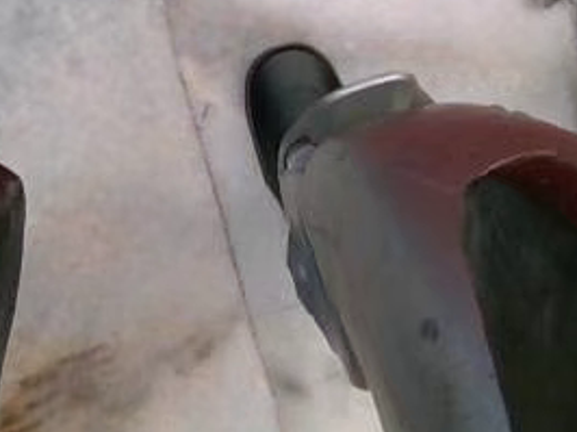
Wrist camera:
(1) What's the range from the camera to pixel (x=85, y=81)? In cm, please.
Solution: Roughly 58.6 cm from the viewpoint.
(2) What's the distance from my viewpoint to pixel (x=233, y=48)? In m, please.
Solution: Depth: 0.590 m.
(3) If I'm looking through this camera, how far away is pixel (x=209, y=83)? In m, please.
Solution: Looks like 0.595 m.
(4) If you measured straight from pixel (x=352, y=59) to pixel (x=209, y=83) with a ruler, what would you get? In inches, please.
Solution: ~3.9 in
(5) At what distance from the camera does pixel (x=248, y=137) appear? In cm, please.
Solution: Looks like 60.9 cm.
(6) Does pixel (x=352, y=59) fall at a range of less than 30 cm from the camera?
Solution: no
